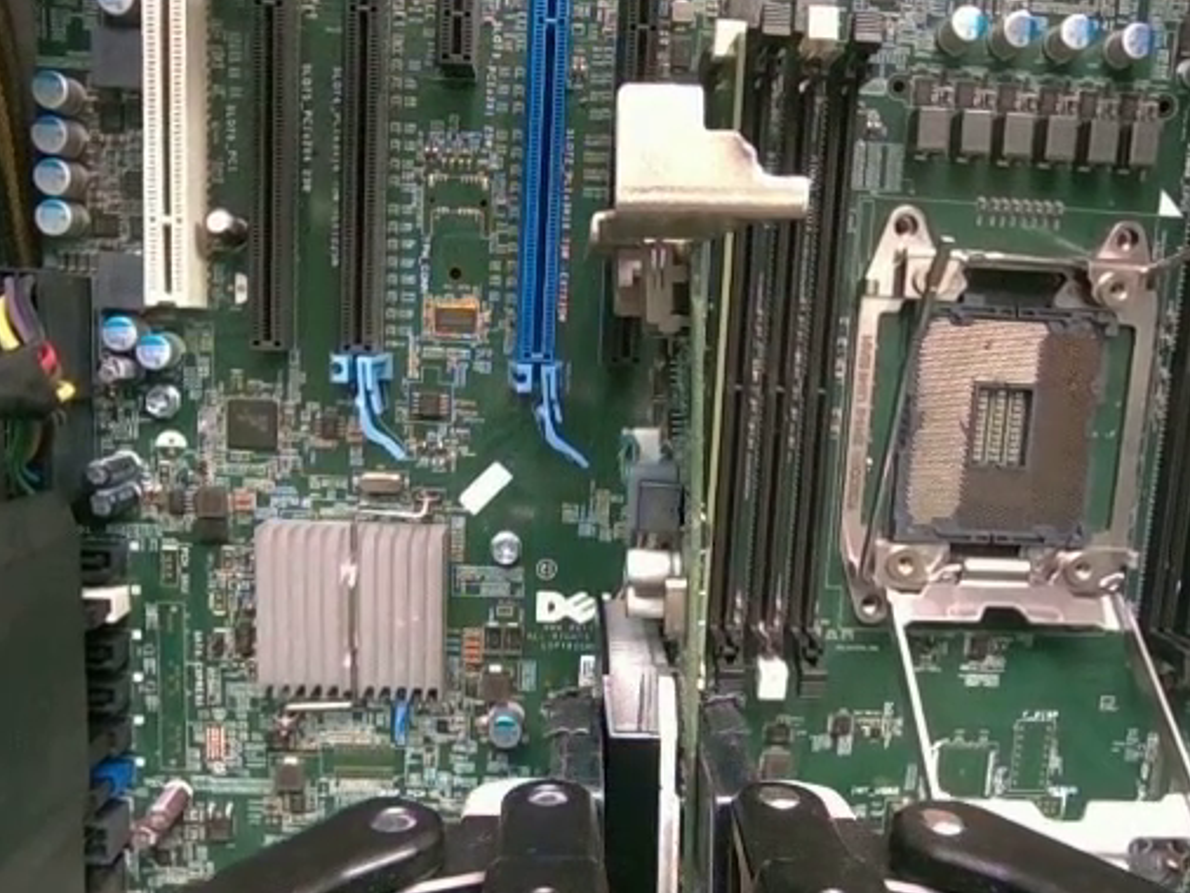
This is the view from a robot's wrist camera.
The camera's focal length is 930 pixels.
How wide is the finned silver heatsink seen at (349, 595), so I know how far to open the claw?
4.4 cm
